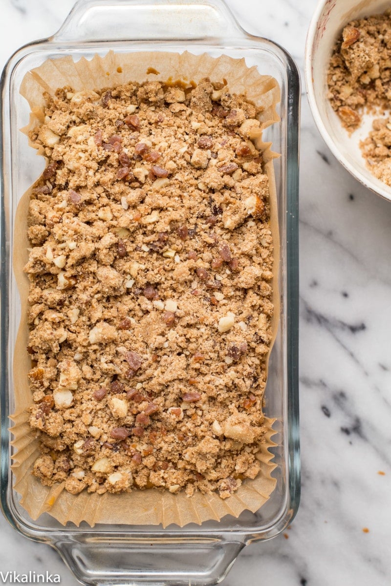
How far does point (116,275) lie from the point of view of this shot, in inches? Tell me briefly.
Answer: The camera is separated from point (116,275) by 14.1 in.
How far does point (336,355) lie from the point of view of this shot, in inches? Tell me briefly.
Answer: The camera is separated from point (336,355) by 15.8 in.
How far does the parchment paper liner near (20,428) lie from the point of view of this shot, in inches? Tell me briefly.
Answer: The camera is separated from the parchment paper liner near (20,428) by 14.2 in.
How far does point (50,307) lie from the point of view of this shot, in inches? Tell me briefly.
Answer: The camera is separated from point (50,307) by 14.2 in.
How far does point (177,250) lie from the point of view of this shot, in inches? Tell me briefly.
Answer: The camera is separated from point (177,250) by 14.3 in.
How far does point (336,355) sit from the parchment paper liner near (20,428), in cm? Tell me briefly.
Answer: The distance separating the parchment paper liner near (20,428) and point (336,355) is roughly 15.8 cm.
